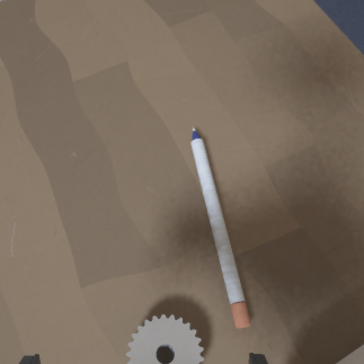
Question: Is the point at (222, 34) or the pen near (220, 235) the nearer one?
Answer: The pen near (220, 235).

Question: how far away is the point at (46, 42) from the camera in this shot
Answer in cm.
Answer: Approx. 32.6cm.

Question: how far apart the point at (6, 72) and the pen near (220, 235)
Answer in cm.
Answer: Approx. 22.2cm.

